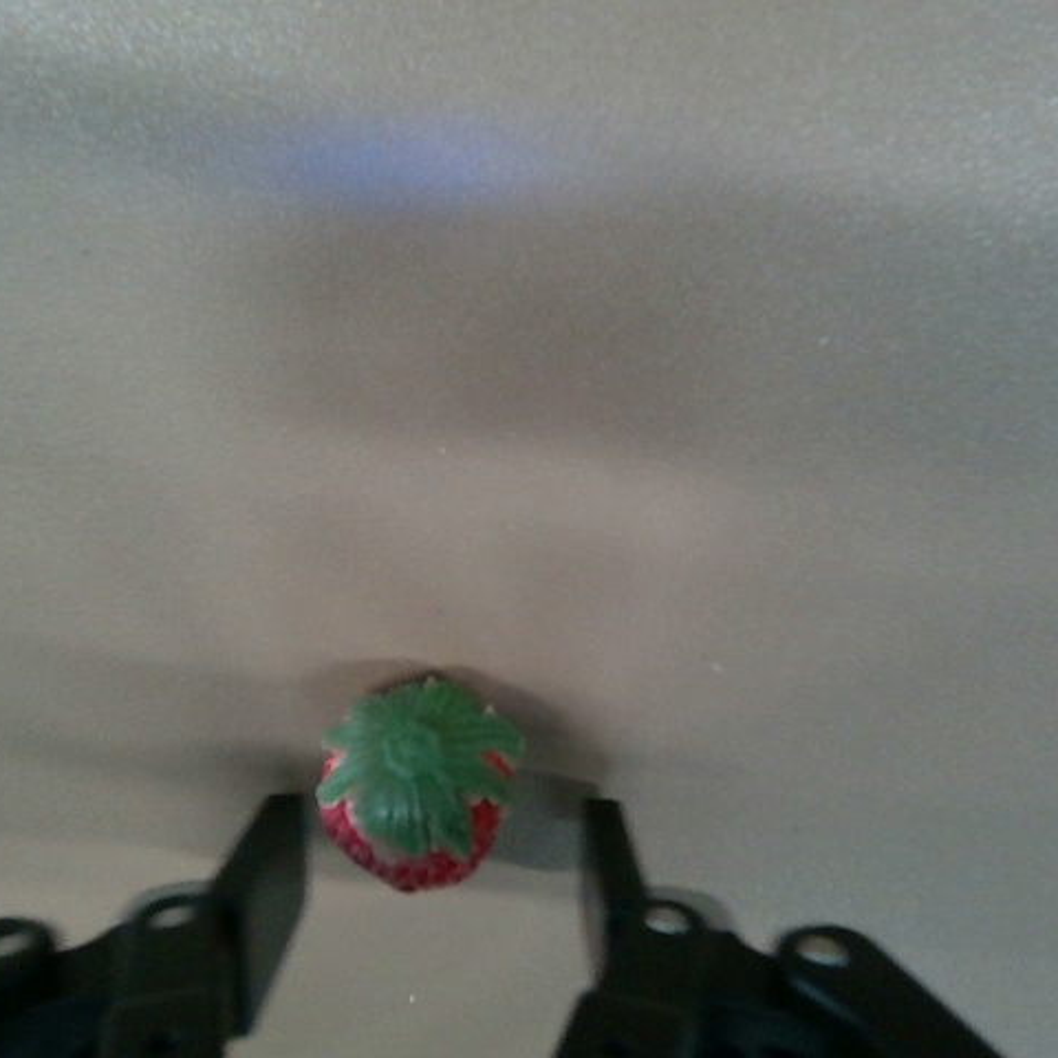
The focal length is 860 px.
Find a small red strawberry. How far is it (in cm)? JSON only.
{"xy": [413, 794], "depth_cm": 12.3}
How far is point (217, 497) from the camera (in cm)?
13.4
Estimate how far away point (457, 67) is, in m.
0.110
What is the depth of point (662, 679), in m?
0.146
